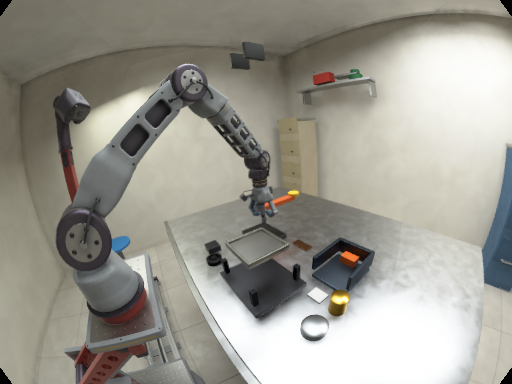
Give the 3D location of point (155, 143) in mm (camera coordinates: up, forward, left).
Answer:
(626, 2120, 1297)

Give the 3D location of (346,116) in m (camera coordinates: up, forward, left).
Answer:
(1.073, 2.295, -1.286)

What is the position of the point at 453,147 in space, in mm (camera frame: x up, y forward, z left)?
(483, 1167, -2144)

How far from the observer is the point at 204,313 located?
0.480 meters

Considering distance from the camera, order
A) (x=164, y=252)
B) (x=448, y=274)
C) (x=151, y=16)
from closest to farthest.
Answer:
1. (x=448, y=274)
2. (x=151, y=16)
3. (x=164, y=252)

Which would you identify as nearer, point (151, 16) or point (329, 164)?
point (151, 16)

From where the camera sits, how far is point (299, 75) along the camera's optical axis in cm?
272.2

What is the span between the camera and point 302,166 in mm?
2693

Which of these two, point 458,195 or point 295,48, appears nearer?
point 458,195

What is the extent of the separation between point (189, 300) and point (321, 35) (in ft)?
12.106

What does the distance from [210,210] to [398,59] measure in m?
2.647

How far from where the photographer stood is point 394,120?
1.726 metres

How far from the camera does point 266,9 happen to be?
1.367m

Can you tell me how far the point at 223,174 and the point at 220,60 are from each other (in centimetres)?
178.1

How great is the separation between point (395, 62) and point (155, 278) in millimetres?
3687

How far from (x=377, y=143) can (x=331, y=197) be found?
3.962ft

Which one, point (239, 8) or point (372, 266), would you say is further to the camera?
point (239, 8)

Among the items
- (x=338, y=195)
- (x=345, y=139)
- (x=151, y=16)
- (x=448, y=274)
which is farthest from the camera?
(x=338, y=195)

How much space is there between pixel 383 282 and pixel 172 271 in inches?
79.55

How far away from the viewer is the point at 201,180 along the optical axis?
8.484 feet

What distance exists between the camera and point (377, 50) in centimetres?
152.1

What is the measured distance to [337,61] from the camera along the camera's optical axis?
2.063 meters

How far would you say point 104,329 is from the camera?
23.6 cm
